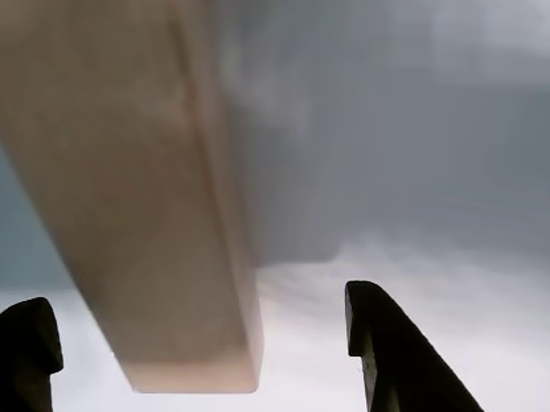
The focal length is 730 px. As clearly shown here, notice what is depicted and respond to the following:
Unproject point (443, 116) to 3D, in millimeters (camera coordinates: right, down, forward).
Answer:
(28, -15, 118)

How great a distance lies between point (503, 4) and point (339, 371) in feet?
0.285

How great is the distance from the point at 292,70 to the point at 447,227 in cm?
4.1

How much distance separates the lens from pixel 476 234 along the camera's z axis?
13.0 centimetres

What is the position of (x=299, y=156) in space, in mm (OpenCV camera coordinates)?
(4, -9, 126)

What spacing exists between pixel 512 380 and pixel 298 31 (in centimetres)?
8.9

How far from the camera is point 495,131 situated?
118mm

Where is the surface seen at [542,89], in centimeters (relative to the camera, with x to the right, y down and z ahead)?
(4.4, -2.0, 11.2)

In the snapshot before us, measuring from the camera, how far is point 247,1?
11.2cm

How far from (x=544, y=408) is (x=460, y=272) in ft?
0.151

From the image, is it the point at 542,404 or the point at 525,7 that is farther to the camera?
the point at 542,404

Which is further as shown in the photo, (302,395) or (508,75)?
(302,395)

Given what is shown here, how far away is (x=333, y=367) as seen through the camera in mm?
154

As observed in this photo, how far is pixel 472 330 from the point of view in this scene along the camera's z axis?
14.3 cm

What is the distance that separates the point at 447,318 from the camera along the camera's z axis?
0.142 meters

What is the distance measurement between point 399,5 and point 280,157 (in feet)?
0.114

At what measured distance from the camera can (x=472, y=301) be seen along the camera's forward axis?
13.8 cm

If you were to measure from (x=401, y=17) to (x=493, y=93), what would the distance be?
2.0 cm

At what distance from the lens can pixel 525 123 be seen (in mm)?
116

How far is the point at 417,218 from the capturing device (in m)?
0.130
